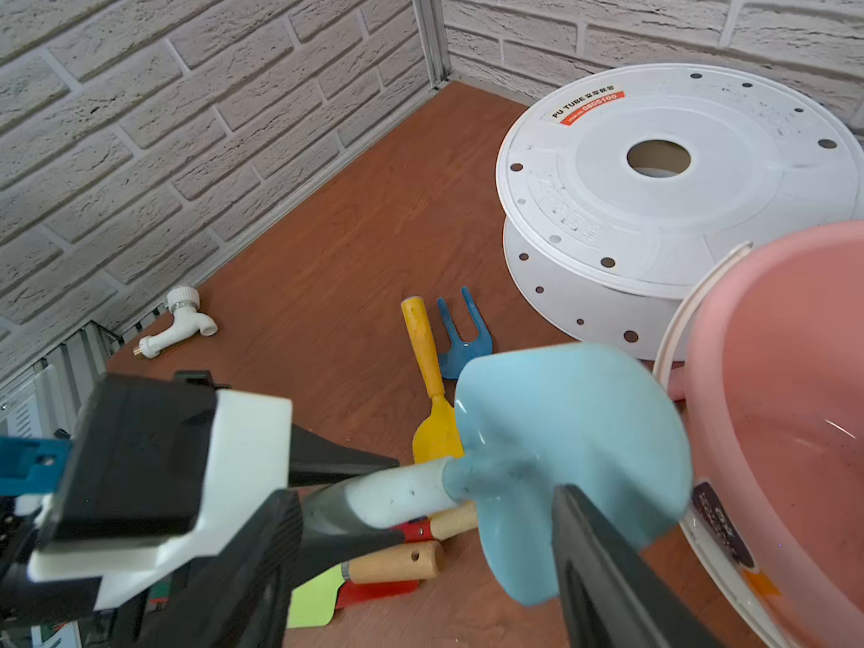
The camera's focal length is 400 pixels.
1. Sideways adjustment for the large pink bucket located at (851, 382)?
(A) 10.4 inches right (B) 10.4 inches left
A
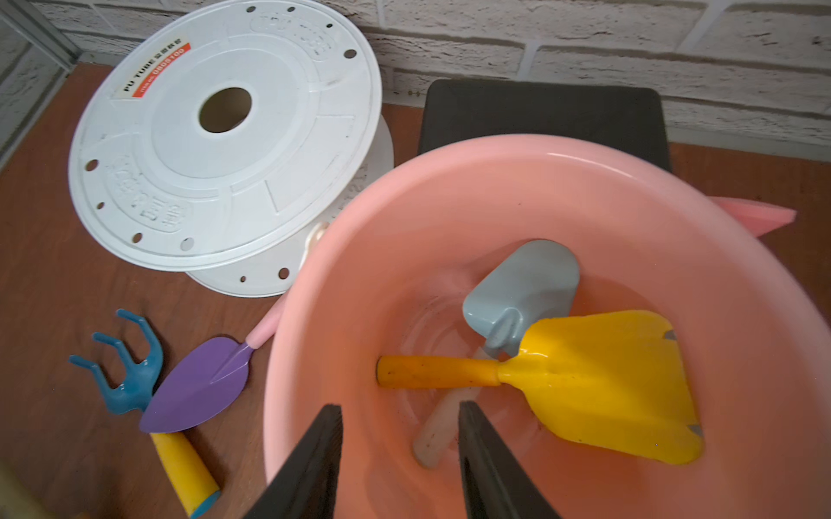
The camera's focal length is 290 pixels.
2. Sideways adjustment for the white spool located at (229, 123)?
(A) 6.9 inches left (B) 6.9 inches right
A
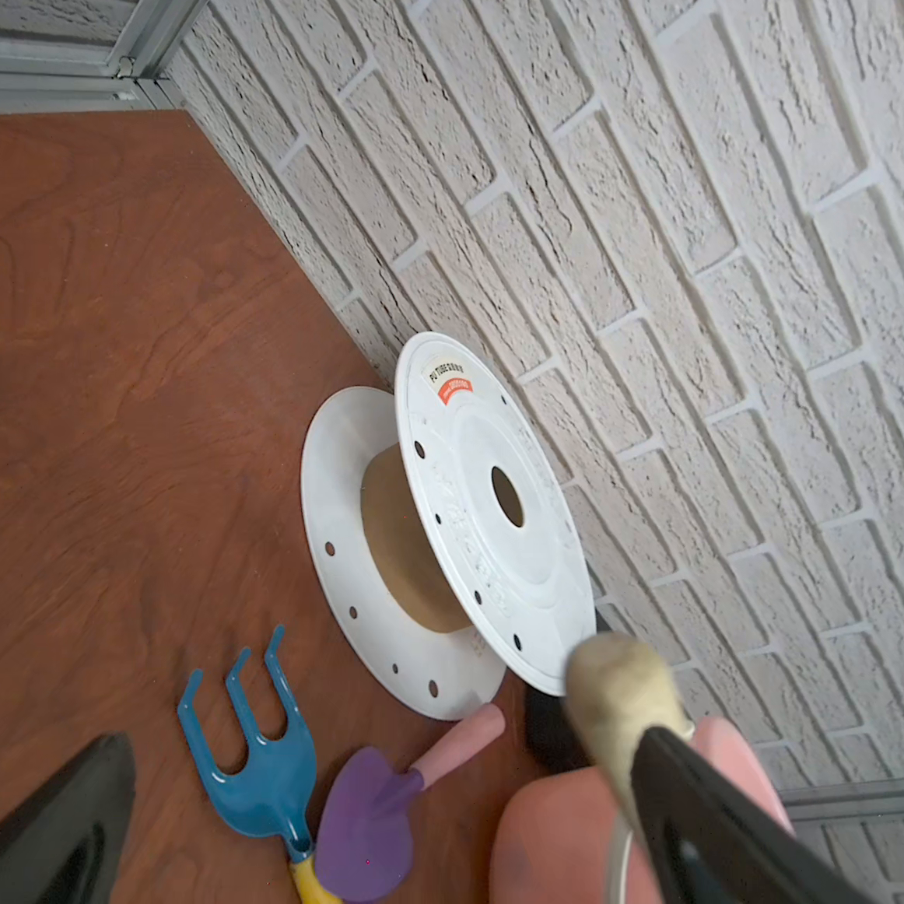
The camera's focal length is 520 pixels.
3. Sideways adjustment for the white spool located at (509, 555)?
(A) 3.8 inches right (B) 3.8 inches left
A
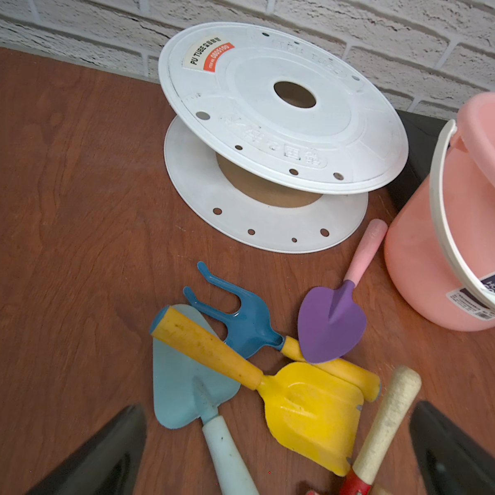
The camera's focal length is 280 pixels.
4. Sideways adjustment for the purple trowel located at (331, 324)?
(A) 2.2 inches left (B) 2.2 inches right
B
